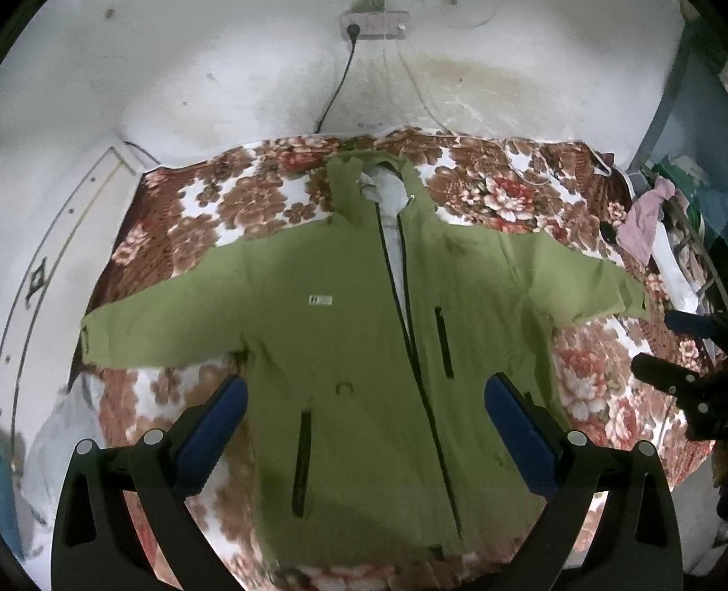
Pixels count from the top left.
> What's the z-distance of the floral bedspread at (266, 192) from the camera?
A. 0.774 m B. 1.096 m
A. 0.774 m
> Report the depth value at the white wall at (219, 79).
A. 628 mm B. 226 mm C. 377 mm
A. 628 mm
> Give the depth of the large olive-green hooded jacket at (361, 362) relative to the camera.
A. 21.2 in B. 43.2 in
A. 21.2 in
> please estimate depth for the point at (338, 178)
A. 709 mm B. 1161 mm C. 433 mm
A. 709 mm
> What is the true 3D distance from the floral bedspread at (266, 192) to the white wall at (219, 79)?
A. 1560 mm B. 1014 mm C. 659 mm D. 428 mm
D. 428 mm
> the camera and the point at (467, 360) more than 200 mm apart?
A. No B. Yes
B. Yes
